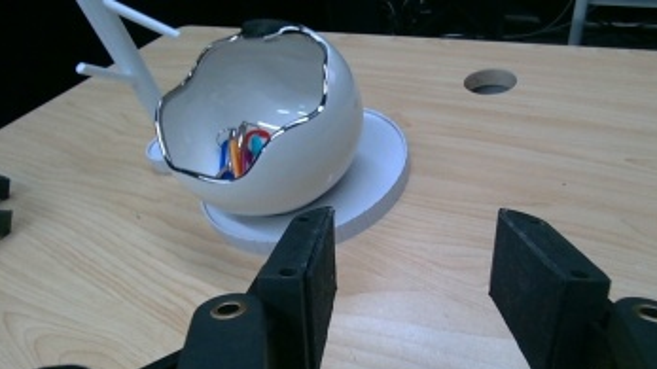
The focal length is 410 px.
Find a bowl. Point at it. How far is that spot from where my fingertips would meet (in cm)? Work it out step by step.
Where the fingertips would meet: at (414, 250), depth: about 11.2 cm
Bowl: at (258, 123), depth: about 32.2 cm
Forward = object depth - fingertip depth = 32.2 - 11.2 = 21.0 cm
Right of the fingertips: about -10.5 cm
Down from the fingertips: about -8.7 cm
Distance = sqrt(forward^2 + right^2 + down^2) = sqrt(21.0^2 + (-10.5)^2 + (-8.7)^2) = 25.0 cm
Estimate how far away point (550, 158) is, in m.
0.31
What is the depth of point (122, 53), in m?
0.32
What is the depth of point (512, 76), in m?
0.40
